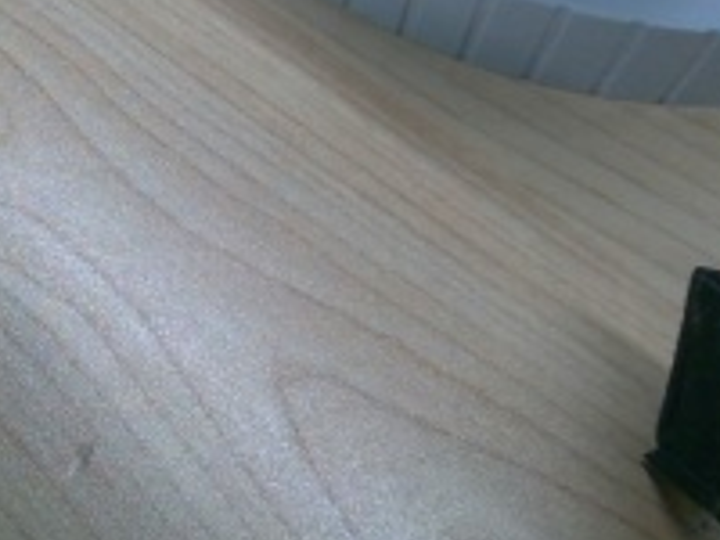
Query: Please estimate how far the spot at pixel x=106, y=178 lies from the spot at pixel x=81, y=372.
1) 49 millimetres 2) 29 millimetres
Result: 2
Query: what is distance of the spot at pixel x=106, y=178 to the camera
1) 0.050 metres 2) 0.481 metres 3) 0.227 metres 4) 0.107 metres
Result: 4
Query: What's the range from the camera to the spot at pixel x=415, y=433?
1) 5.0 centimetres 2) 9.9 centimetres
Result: 2
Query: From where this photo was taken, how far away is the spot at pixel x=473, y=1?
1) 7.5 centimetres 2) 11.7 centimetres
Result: 2
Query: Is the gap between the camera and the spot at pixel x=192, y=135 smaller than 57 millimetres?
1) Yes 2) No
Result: 2
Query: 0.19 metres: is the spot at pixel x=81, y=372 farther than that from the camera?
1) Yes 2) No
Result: 2
